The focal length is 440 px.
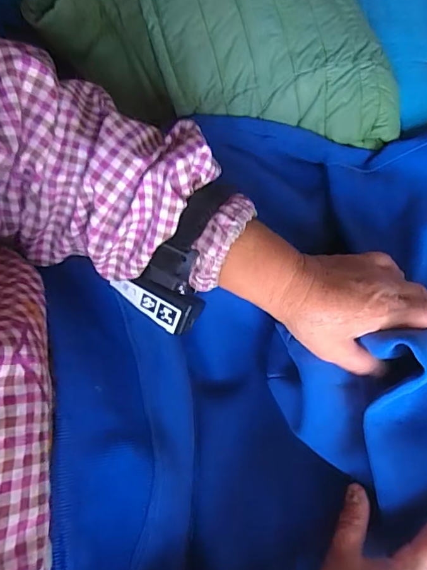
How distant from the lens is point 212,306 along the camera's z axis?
1.269ft

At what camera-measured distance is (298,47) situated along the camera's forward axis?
0.40 metres

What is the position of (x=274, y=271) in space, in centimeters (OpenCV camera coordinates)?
(4.6, -1.0, 30.0)

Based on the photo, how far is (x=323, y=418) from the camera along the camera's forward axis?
332 mm

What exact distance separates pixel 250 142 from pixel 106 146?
17.8 cm

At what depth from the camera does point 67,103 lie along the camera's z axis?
0.29 metres

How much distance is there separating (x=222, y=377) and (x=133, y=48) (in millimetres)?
314

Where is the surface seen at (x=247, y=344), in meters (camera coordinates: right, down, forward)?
(0.037, 0.052, 0.393)

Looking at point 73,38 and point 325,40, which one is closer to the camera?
point 325,40

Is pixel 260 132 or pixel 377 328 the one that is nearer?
pixel 377 328

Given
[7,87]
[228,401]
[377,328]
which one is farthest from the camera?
[228,401]

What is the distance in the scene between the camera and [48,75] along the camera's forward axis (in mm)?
278

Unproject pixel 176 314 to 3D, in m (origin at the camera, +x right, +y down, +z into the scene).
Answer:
(-0.021, 0.021, 0.341)

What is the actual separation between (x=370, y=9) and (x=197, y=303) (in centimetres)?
42.7

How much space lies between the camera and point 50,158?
0.29 meters

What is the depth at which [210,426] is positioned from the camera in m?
0.39

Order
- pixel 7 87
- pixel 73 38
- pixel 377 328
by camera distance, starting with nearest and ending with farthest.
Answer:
1. pixel 7 87
2. pixel 377 328
3. pixel 73 38

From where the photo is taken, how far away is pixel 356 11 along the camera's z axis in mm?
433

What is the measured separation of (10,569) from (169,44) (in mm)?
387

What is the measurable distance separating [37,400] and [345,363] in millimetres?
199

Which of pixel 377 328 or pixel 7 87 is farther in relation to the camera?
pixel 377 328

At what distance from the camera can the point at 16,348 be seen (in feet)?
0.74

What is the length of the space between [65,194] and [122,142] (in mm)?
53
